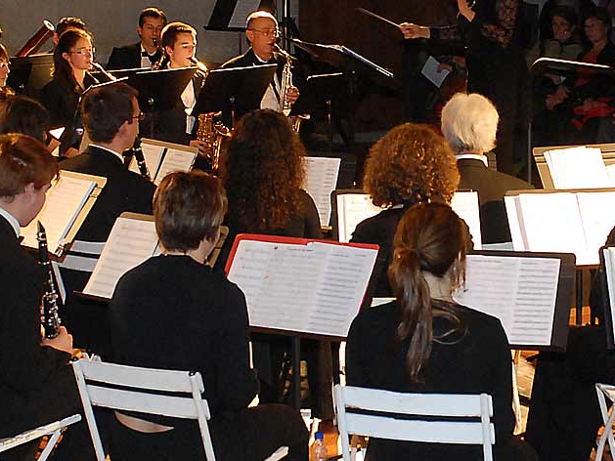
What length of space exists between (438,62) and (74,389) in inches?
217

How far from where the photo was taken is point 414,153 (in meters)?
5.85

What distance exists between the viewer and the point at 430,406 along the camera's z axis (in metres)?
4.26

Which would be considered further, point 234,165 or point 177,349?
point 234,165

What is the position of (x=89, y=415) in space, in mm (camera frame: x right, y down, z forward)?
(-628, 536, 4691)

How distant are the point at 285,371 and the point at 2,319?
75.4 inches

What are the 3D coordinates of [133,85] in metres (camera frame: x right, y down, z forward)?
(-0.92, -0.77, 8.56)

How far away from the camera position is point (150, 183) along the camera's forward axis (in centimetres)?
663

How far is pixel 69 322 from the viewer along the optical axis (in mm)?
6540

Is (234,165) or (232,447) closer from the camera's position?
(232,447)

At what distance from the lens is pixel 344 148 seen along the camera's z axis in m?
12.5

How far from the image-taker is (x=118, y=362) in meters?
4.77

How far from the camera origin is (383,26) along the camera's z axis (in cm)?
1414

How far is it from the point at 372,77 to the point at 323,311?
300 inches

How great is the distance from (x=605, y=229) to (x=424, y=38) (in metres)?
3.83

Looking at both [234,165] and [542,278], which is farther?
[234,165]

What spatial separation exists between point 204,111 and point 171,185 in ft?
13.8

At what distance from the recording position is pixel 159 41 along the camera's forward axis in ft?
35.0

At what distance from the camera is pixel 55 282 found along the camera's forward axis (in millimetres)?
6531

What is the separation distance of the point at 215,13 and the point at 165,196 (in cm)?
752

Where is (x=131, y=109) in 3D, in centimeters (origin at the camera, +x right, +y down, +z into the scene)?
(-72, -50, 661)
